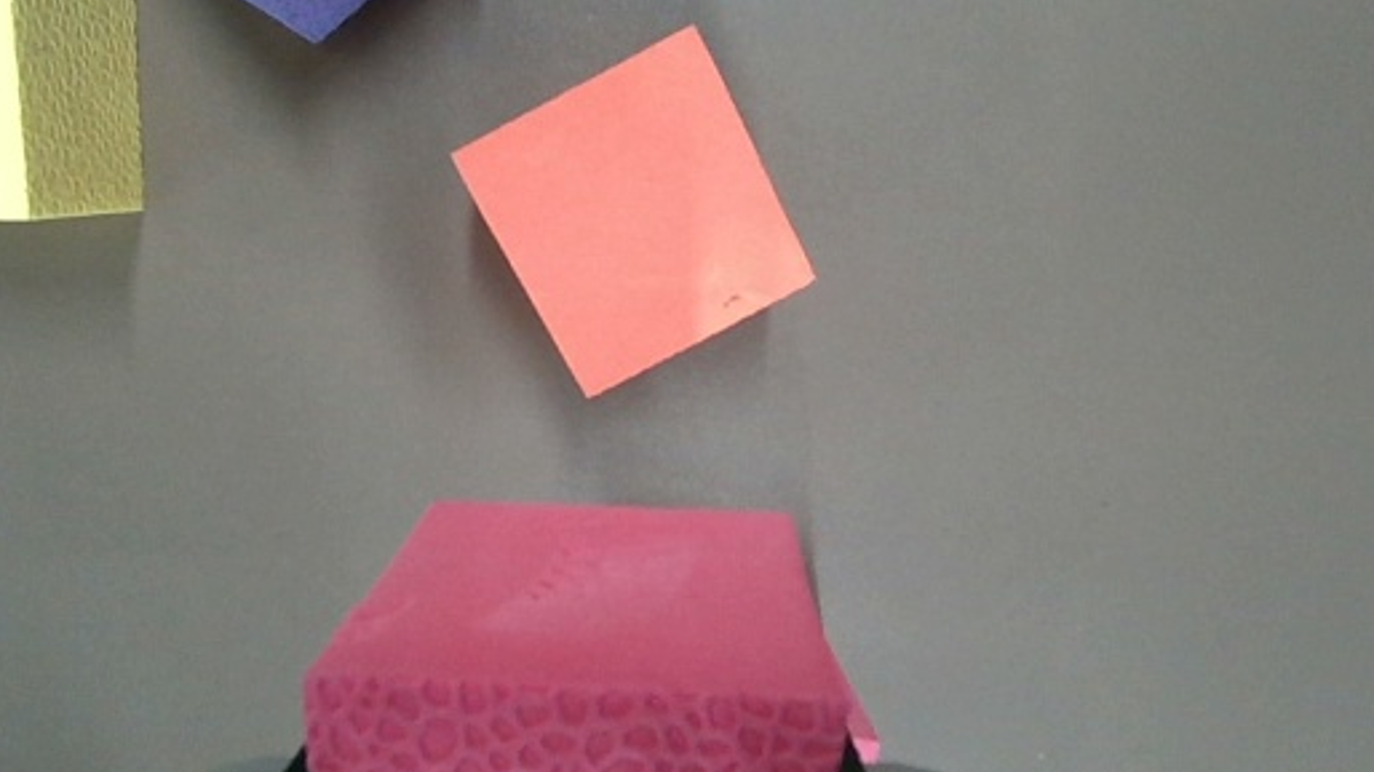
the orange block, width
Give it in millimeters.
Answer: 58 millimeters
